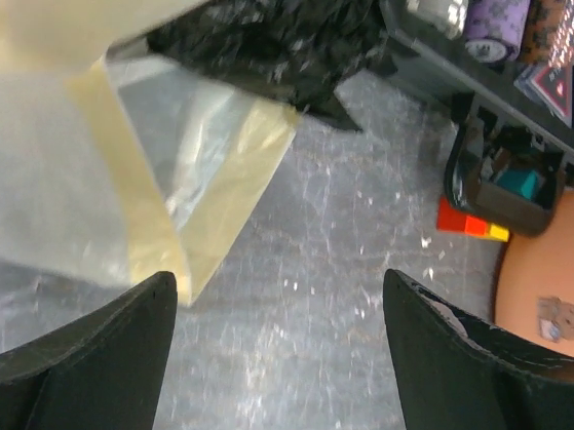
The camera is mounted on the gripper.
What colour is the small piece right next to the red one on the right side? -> Yellow, next to the red piece
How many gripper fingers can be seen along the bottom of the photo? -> Two fingers
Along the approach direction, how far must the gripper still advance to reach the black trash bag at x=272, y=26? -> 10.2 cm.
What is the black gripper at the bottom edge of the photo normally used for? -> It is used for grasping and holding objects.
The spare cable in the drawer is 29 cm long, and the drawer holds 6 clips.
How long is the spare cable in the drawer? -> The spare cable is 29 cm long.
